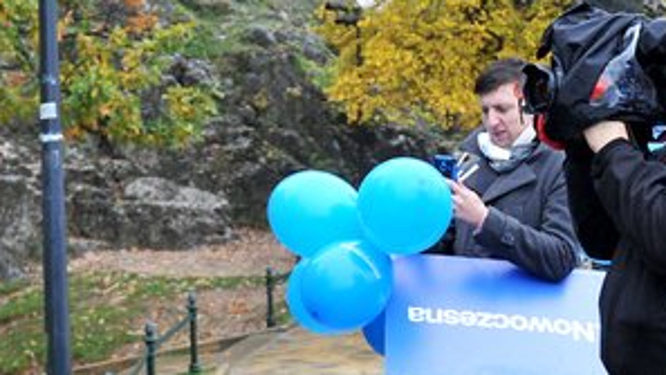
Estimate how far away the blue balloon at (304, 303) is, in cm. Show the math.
Endpoints: (298, 261), (336, 335)
Real size ≈ 28.2 cm
Size in the image = √((336 − 298)² + (335 − 261)²) = 83 px
Focal length ≈ 1390 px
Distance from the camera = focal length × real size / size in the image = 1390 × 28.2 / 83 = 472.3 cm
